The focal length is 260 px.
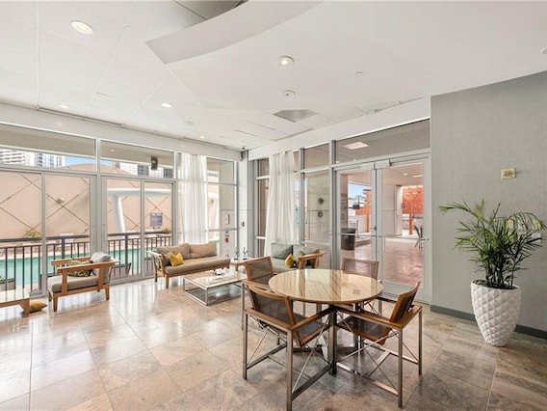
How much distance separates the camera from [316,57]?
2.50 meters

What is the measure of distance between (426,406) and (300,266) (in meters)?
2.74

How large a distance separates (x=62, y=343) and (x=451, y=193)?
5.29 m

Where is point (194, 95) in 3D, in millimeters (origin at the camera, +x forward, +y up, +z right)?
(3546, 1468, -1055)

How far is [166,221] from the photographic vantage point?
651 centimetres

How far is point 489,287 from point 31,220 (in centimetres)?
718

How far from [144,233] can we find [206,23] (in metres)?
5.15

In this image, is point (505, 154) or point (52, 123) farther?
point (52, 123)

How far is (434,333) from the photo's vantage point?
312 centimetres

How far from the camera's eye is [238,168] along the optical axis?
26.2 ft

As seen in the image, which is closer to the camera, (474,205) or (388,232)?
(474,205)

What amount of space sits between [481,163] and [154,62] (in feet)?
14.3

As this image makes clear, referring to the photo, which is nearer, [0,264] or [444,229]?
[444,229]

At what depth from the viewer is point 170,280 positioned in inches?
230

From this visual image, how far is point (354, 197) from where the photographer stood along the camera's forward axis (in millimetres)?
5212

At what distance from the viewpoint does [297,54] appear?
96.7 inches

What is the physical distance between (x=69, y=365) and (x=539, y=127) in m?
5.76

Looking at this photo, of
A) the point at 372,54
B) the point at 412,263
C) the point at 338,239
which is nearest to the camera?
the point at 372,54

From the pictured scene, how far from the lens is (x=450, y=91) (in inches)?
125

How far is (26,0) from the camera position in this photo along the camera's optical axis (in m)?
2.33

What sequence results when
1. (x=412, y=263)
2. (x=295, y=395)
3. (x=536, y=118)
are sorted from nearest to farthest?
(x=295, y=395) < (x=536, y=118) < (x=412, y=263)

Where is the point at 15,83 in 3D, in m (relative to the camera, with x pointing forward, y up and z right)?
(3.84, 1.72, -3.62)

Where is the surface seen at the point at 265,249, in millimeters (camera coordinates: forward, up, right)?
(6963, -1168, -198)
